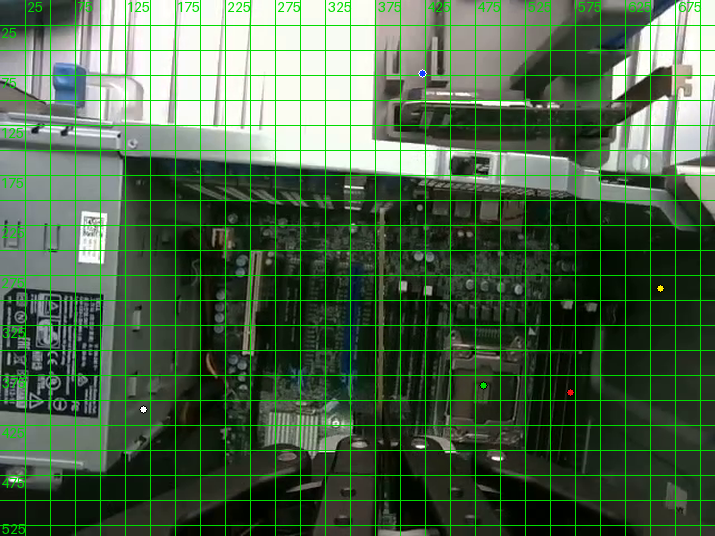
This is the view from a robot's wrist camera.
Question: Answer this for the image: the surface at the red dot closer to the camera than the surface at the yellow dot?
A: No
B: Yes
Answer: A

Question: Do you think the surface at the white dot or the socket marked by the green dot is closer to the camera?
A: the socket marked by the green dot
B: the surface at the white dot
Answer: B

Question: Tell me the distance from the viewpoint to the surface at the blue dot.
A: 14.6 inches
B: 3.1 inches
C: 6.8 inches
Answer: A

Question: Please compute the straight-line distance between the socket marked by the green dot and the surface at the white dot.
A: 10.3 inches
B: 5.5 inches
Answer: A

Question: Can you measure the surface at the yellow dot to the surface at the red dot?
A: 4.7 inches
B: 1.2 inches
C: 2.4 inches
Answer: A

